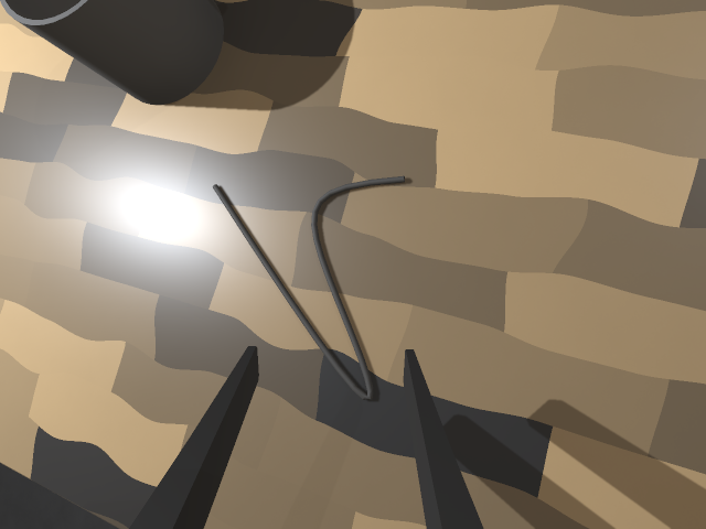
Q: Camera-to-pixel 574,49 range? Give it in centimeters. No need to be exact. Format: JSON
A: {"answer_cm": 22}
Q: Camera-to-pixel 116,88 range? Give it in centimeters. No need to be exact. Format: JSON
A: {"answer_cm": 31}
Q: Camera-to-pixel 404,147 range? Give it in centimeters. No need to be exact. Format: JSON
A: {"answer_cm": 24}
Q: Camera-to-pixel 179,215 range? Give it in centimeters. No need to be exact. Format: JSON
A: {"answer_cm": 28}
Q: Camera-to-pixel 406,187 range? Give it in centimeters. No need to be exact. Format: JSON
A: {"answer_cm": 24}
